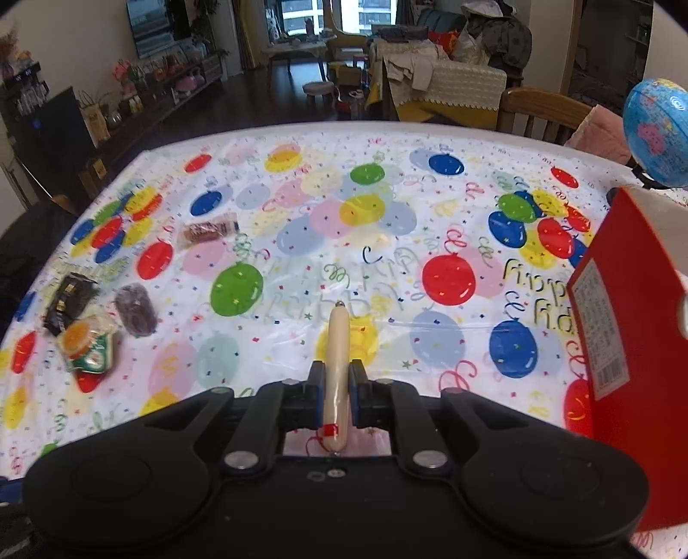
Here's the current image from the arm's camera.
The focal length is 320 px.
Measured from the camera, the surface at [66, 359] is 17.8 centimeters away.
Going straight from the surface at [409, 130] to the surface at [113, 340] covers 43.1 centimeters.
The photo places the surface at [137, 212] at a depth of 32.5 centimeters.
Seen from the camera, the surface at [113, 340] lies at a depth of 21.6 centimeters.
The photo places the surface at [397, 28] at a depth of 189.3 centimeters.
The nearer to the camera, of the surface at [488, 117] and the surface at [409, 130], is the surface at [409, 130].
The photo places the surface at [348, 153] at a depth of 36.0 centimeters.
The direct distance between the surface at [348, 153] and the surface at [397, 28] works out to 253.4 centimeters.
